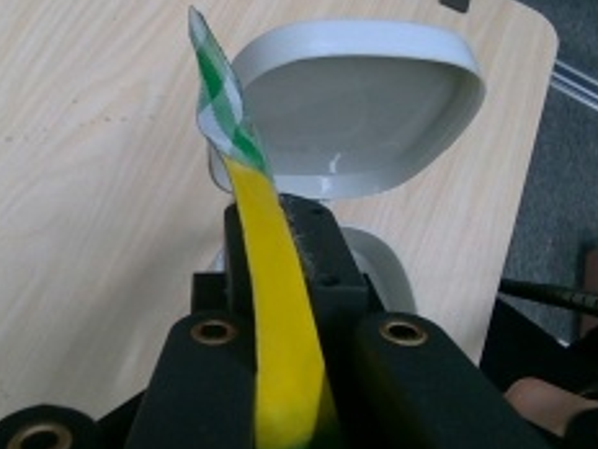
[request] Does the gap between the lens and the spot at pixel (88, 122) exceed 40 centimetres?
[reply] no
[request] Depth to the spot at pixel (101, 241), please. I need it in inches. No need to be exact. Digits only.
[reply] 11
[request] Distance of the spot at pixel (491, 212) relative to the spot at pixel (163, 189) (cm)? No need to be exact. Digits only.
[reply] 20
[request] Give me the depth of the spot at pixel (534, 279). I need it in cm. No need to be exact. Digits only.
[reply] 115
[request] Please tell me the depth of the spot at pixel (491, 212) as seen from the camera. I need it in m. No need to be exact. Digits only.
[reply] 0.36
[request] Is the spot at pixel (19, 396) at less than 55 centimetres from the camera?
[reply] yes
